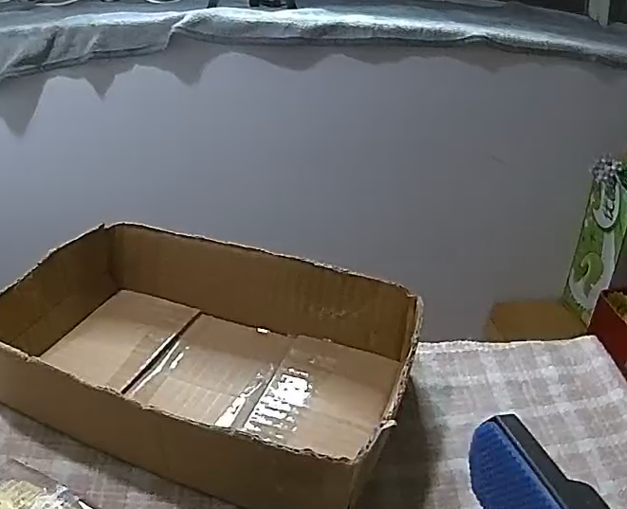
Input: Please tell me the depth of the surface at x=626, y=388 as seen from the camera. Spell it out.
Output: Thirty-nine centimetres.
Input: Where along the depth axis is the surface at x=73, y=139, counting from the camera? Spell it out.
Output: Seventy-five centimetres.
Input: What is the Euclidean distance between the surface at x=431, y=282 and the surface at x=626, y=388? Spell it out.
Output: Fifty-three centimetres.
